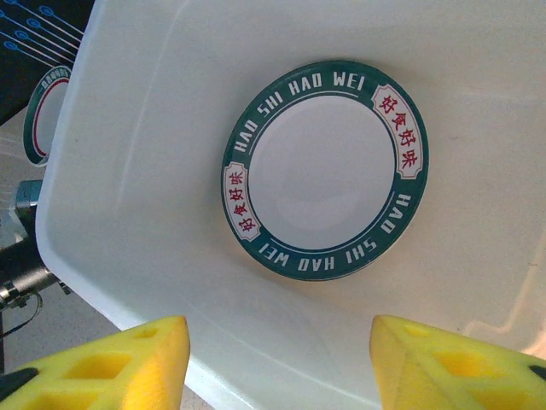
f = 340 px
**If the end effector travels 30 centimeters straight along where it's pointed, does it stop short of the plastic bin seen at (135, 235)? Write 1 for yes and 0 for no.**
0

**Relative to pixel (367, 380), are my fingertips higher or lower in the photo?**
Higher.

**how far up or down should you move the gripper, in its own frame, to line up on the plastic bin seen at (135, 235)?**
Down by 6.3 centimeters.

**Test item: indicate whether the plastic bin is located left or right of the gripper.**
Left.

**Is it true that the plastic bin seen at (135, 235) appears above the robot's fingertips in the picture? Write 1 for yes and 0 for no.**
1.

